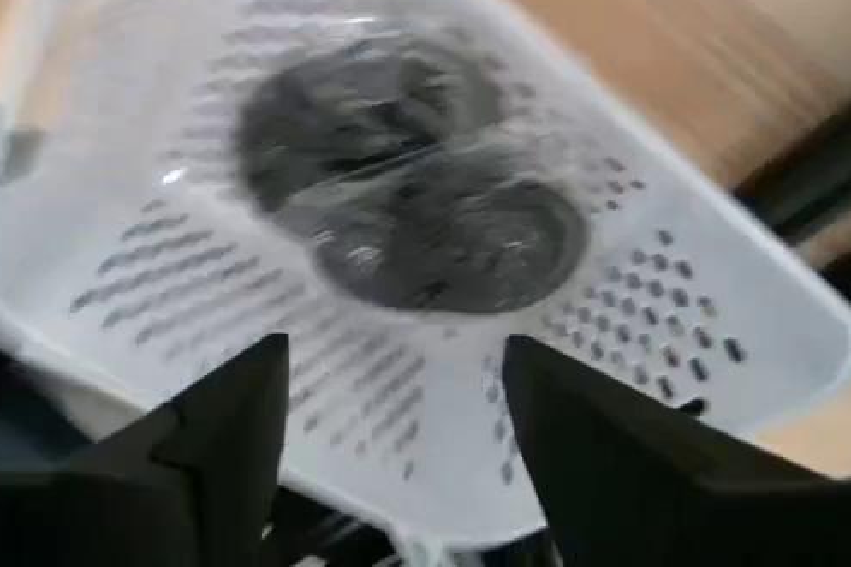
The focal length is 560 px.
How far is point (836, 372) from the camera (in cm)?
13.3
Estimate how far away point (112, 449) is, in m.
0.063
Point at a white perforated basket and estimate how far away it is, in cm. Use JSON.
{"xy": [117, 274], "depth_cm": 18.2}
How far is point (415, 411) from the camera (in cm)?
22.1
